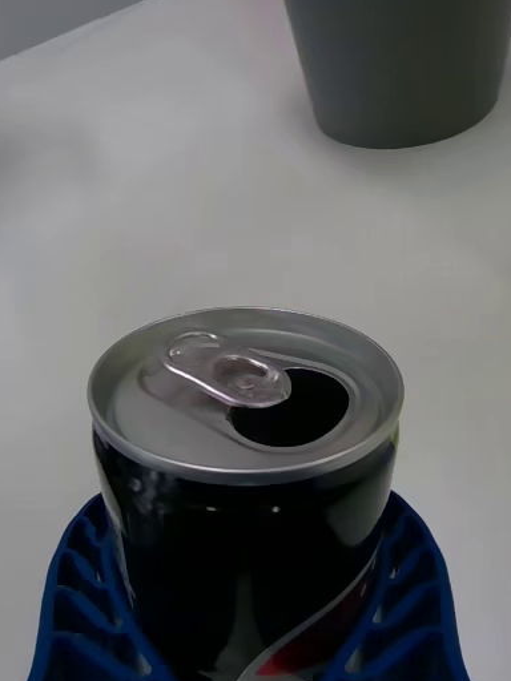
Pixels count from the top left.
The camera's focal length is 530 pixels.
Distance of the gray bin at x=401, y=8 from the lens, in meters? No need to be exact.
0.32 m
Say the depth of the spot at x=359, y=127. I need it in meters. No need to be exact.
0.41 m
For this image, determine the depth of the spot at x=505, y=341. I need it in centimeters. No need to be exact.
28 cm
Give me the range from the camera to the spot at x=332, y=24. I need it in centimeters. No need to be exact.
35 cm
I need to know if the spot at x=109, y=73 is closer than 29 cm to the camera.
No
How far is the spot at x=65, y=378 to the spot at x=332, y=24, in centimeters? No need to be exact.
30 cm
